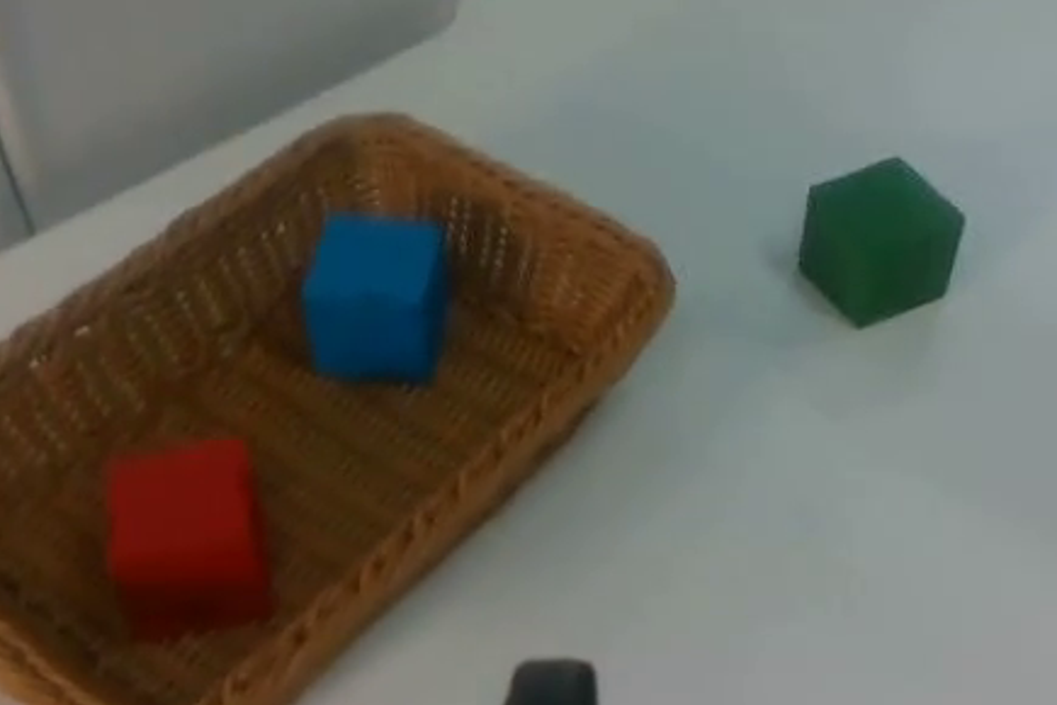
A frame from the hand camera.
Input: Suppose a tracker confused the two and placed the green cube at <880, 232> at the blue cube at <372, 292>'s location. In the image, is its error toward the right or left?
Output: left
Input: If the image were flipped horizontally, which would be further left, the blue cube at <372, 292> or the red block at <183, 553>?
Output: the blue cube
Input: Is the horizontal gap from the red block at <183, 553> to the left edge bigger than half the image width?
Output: no
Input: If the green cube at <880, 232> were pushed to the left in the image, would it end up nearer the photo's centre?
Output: yes
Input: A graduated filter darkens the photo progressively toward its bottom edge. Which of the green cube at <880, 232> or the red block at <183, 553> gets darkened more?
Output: the red block
